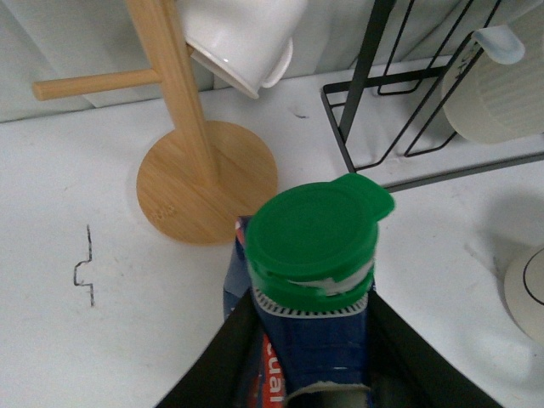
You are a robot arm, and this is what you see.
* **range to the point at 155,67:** 17.5 cm.
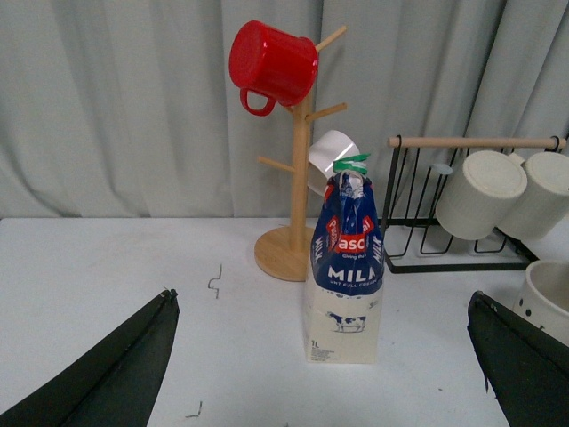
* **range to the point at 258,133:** 51.1 cm.
